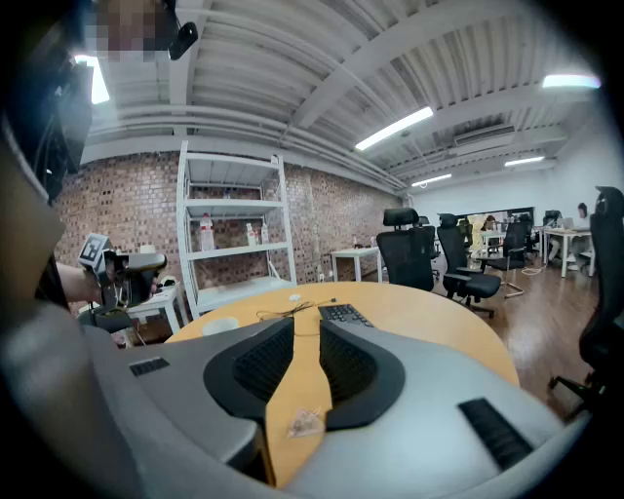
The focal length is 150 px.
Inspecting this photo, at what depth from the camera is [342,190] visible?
279.1cm

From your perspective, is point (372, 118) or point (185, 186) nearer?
point (185, 186)

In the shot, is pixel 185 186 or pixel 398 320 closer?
pixel 398 320

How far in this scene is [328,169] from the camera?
252.3cm

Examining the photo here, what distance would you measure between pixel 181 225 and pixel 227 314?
0.790 m

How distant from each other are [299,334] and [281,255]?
1669 mm

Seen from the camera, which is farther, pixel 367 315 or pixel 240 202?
pixel 240 202

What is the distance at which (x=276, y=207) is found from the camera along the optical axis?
4.455ft

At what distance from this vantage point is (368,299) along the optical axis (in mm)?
562

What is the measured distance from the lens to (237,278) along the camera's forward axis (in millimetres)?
1642

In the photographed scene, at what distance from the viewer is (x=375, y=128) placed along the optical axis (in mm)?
2005

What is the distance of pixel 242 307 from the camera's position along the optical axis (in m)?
0.613

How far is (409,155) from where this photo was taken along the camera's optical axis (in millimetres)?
2799

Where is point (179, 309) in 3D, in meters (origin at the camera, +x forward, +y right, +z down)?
(1.102, -1.293, 0.600)

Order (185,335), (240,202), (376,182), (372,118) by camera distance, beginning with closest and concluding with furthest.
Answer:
1. (185,335)
2. (240,202)
3. (372,118)
4. (376,182)

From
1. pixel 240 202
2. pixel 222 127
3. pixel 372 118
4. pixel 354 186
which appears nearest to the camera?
pixel 240 202

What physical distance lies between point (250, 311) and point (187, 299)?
4.311 ft

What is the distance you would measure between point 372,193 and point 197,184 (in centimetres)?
360.5

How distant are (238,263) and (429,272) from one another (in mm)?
1975

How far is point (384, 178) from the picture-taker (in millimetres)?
3318

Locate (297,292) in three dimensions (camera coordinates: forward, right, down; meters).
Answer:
(0.757, -0.072, 0.235)

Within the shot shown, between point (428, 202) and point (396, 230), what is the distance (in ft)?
12.423

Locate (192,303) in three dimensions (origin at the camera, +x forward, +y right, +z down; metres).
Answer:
(0.867, -0.866, 0.402)
